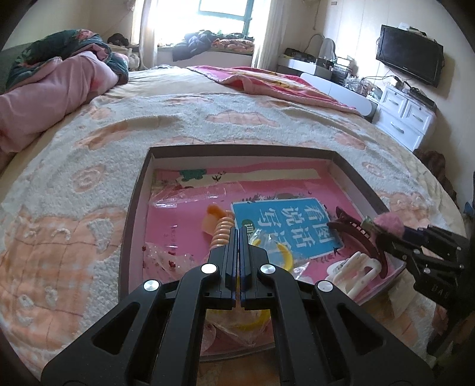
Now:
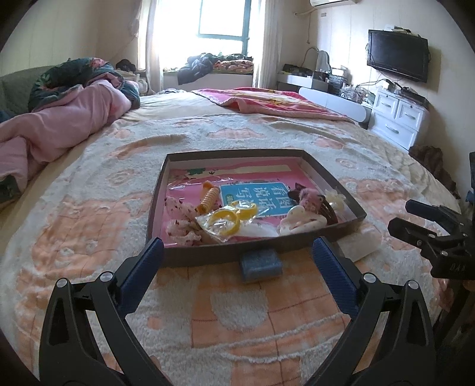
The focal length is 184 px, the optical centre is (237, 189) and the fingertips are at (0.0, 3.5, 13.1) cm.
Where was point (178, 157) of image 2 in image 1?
[167, 152]
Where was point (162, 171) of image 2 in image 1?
[142, 175]
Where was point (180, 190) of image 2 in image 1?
[170, 211]
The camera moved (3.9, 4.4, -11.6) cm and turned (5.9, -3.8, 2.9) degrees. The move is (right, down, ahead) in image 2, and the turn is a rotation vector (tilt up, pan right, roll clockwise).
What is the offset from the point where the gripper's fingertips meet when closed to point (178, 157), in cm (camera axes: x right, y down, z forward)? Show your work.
In image 1: (167, 152)
Lens distortion: small
Corrected for the turn = (167, 152) rotated by (-5.9, 3.8, -2.9) degrees = (180, 175)
Shift in y = 175 − 157 = 18 px
Pixels from centre = 175 − 189 = -14 px
Depth = (focal length × move down − pixels from centre × move ahead) / shift = (184 × 4.4 − (-14) × (-11.6)) / 18 = (809.6 − 162.4) / 18 = 647.2 / 18 = 36.0 cm
Right of the camera ≈ -11.9 cm
Down from the camera ≈ -6.5 cm
From the fingertips = (right, down, depth) − fingertips = (-11.9, -6.5, 36.0) − (0.0, 3.5, 13.1) = (-11.9, -10.0, 22.9) cm
If I closed now, would that point be between the fingertips? no
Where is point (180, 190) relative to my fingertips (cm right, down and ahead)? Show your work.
In image 1: (170, 211)
Lens distortion: small
Corrected for the turn = (170, 211) rotated by (-5.9, 3.8, -2.9) degrees = (184, 233)
Shift in y = 233 − 190 = 43 px
Pixels from centre = 233 − 189 = 44 px
Depth = (focal length × move down − pixels from centre × move ahead) / shift = (184 × 4.4 − 44 × (-11.6)) / 43 = (809.6 − (-510.4)) / 43 = 1320 / 43 = 30.7 cm
Right of the camera ≈ -9.8 cm
Down from the camera ≈ 0.2 cm
From the fingertips = (right, down, depth) − fingertips = (-9.8, 0.2, 30.7) − (0.0, 3.5, 13.1) = (-9.8, -3.3, 17.6) cm
If I closed now, would that point be between the fingertips? no
